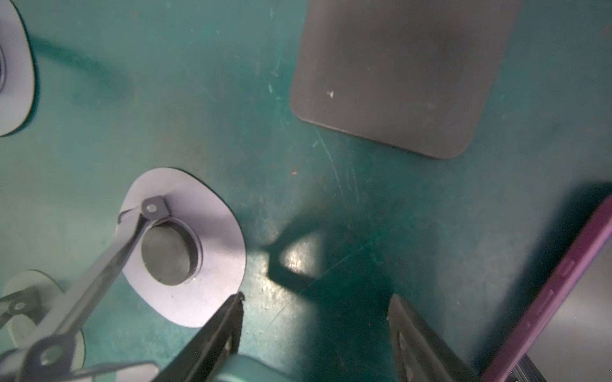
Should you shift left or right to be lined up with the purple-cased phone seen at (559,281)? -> Right.
